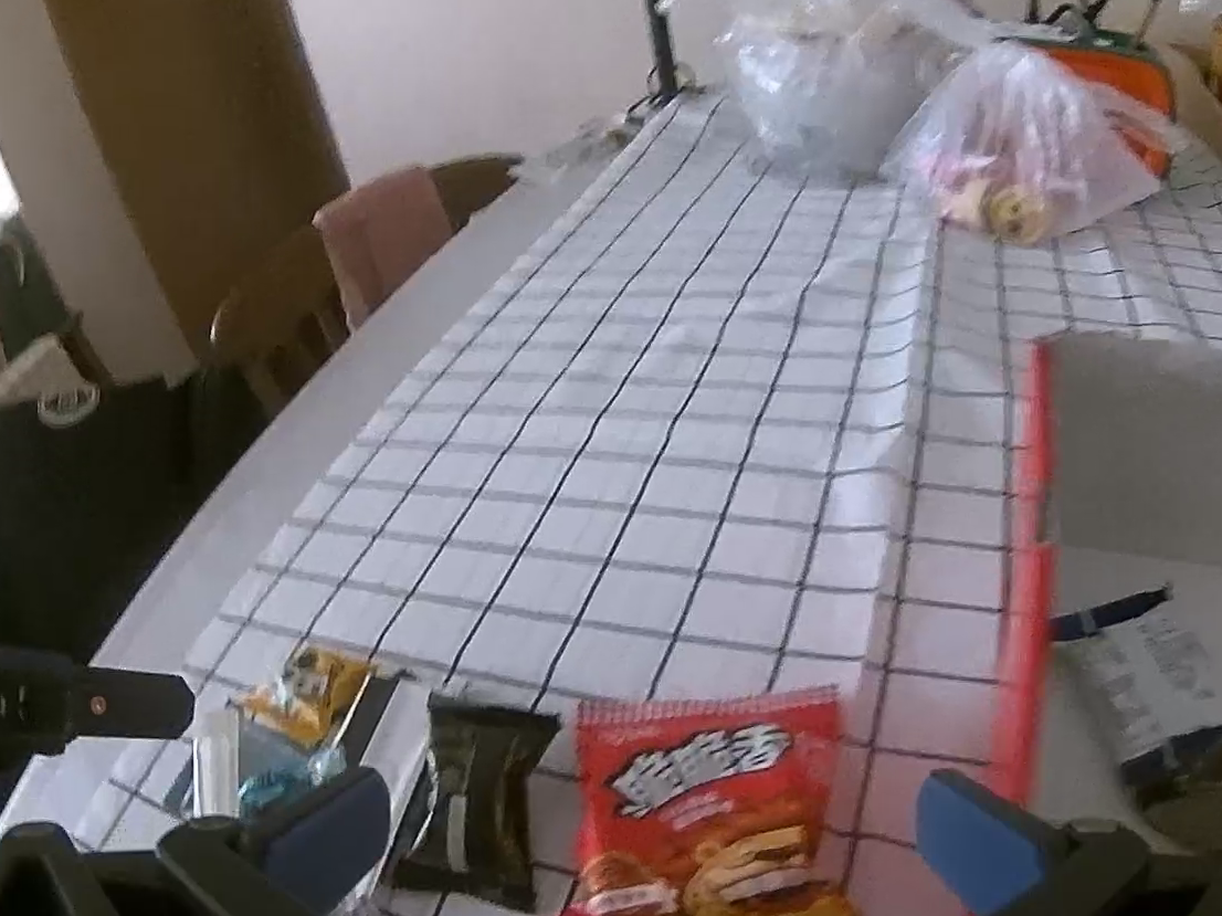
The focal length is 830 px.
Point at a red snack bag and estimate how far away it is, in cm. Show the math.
Position in the image: (702, 800)
Endpoints: (580, 828), (825, 814)
Apparent span = sqrt((825 - 580)^2 + (828 - 814)^2) = 245 px
Real span ≈ 8.1 cm
Distance from the camera = focal length * real span / apparent span = 830 * 8.1 / 245 = 27.4 cm
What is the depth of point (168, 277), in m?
1.86
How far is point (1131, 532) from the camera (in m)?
0.33
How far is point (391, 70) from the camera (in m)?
1.05
